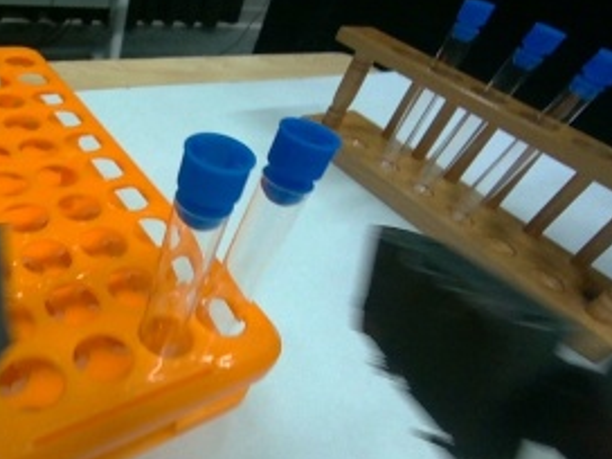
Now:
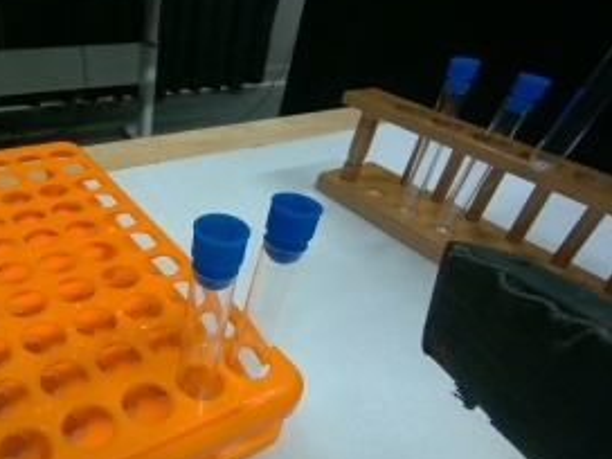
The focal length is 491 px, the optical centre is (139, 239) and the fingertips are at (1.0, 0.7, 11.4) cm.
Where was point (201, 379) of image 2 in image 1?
[168, 332]
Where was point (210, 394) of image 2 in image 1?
[176, 351]
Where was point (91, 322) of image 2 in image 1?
[41, 257]
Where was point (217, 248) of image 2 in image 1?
[212, 176]
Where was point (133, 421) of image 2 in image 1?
[85, 377]
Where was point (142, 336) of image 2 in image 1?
[101, 278]
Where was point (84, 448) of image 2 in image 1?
[24, 406]
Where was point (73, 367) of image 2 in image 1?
[16, 308]
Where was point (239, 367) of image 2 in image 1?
[210, 322]
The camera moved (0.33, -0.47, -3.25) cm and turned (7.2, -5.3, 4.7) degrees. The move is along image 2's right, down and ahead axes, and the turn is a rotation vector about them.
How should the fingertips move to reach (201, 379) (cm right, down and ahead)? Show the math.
In image 1: (168, 332)
Lens distortion: small
Corrected for the turn = (168, 332) rotated by (-7.2, 5.3, -4.7) degrees = (226, 394)
Parallax in x = 226 - 201 = 25 px
Pixels from centre = 226 - 139 = 87 px
Depth = (focal length * move right - pixels from centre * move ahead) / parallax = (491 * 0.33 - 87 * (-3.25)) / 25 = (162.03 - (-282.75)) / 25 = 444.78 / 25 = 17.8 cm
Right of the camera = (x - centre x) * depth / focal length = (201 - 139) * 17.8 / 491 = 2.2 cm
Down from the camera = (y - centre y) * depth / focal length = (379 - 239) * 17.8 / 491 = 5.1 cm
From the fingertips = (right, down, depth) - fingertips = (2.2, 5.1, 17.8) - (1.0, 0.7, 11.4) = (1.2, 4.4, 6.4) cm
Between the fingers? no
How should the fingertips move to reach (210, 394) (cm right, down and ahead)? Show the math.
In image 1: (176, 351)
Lens distortion: small
Corrected for the turn = (176, 351) rotated by (-7.2, 5.3, -4.7) degrees = (237, 414)
Parallax in x = 237 - 210 = 27 px
Pixels from centre = 237 - 139 = 98 px
Depth = (focal length * move right - pixels from centre * move ahead) / parallax = (491 * 0.33 - 98 * (-3.25)) / 27 = (162.03 - (-318.5)) / 27 = 480.53 / 27 = 17.8 cm
Right of the camera = (x - centre x) * depth / focal length = (210 - 139) * 17.8 / 491 = 2.6 cm
Down from the camera = (y - centre y) * depth / focal length = (394 - 239) * 17.8 / 491 = 5.6 cm
From the fingertips = (right, down, depth) - fingertips = (2.6, 5.6, 17.8) - (1.0, 0.7, 11.4) = (1.6, 4.9, 6.4) cm
Between the fingers? no
